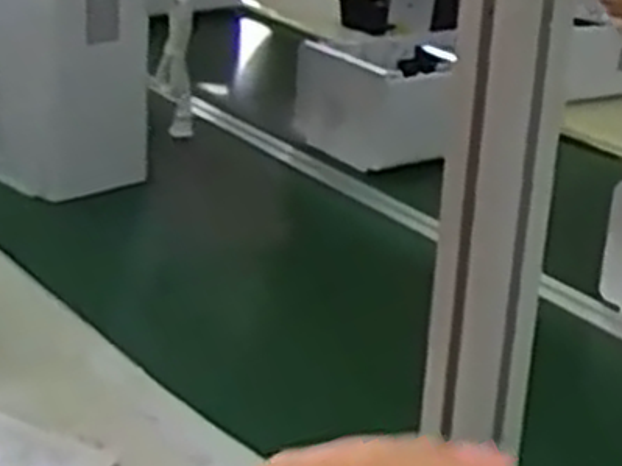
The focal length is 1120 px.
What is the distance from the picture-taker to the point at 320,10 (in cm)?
239.9

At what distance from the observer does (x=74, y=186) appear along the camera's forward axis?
1467mm

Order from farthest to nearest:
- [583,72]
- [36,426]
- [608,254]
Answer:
[583,72]
[608,254]
[36,426]

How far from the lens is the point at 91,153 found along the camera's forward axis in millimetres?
1455

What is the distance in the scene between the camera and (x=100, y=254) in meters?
1.379

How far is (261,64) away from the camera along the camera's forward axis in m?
2.616

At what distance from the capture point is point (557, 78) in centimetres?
189.3

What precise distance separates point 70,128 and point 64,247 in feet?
0.504

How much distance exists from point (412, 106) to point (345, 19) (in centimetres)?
74.8

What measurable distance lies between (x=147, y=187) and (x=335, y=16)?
39.76 inches

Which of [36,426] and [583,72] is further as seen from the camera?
[583,72]

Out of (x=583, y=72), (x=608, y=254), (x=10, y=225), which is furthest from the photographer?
(x=583, y=72)

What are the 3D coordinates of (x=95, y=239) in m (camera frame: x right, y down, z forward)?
(-0.247, 0.005, 1.384)

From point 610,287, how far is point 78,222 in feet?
2.071

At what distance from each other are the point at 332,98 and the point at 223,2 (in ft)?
2.676

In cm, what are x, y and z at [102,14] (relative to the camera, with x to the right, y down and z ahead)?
(-24.1, -25.8, 136.2)

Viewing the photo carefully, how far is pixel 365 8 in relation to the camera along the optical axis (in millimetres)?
2222

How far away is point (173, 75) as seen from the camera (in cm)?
141.3

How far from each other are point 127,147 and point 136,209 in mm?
110

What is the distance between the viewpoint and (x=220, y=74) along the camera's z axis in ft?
7.703

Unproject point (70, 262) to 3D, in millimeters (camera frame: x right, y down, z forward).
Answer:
(-274, 32, 1381)

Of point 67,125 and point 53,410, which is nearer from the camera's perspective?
point 53,410
